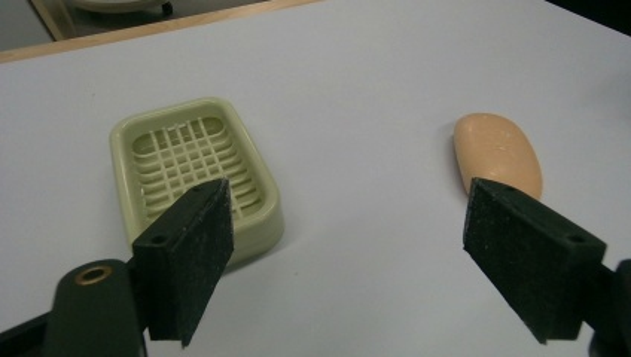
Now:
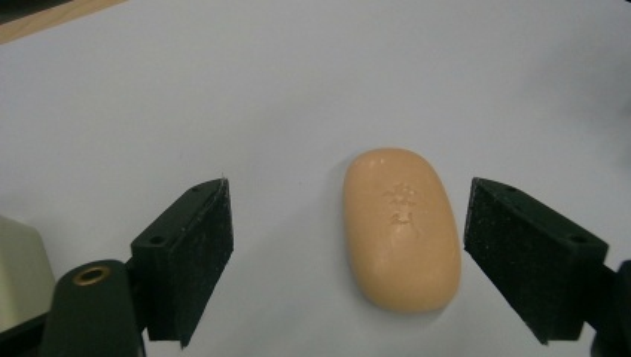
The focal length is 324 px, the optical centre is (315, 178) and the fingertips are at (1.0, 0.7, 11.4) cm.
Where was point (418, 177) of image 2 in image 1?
[510, 131]
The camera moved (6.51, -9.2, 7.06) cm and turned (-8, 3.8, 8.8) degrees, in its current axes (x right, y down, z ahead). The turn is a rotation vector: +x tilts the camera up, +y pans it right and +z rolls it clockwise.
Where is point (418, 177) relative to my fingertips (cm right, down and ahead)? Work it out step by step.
In image 1: (510, 131)
Lens distortion: small
With the camera's turn undone = (510, 131) rotated by (8, -3.8, -8.8) degrees = (475, 58)
Parallax in y = 58 - 177 = -119 px
Pixels from centre = 58 - 178 = -120 px
Depth = (focal length × move down - pixels from centre × move ahead) / parallax = (324 × (-9.2) - (-120) × 7.06) / (-119) = (-2980.8 - (-847.2)) / (-119) = -2133.6 / (-119) = 17.9 cm
Right of the camera = (x - centre x) × depth / focal length = (418 - 315) × 17.9 / 324 = 5.7 cm
Down from the camera = (y - centre y) × depth / focal length = (177 - 178) × 17.9 / 324 = -0.1 cm
Offset = (right, down, depth) - fingertips = (5.7, -0.1, 17.9) - (1.0, 0.7, 11.4) = (4.7, -0.8, 6.5) cm
Would closing now pinch that exact spot? no
